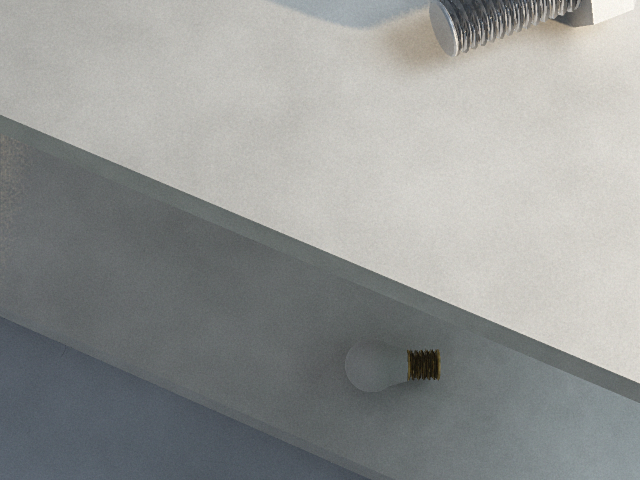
Looking through the camera, the spot at pixel 188,5 is about 55.3 cm away.
Looking through the camera, the spot at pixel 479,370 is about 72.4 cm away.
Looking through the camera, the bulb at 388,365 is about 70.2 cm away.
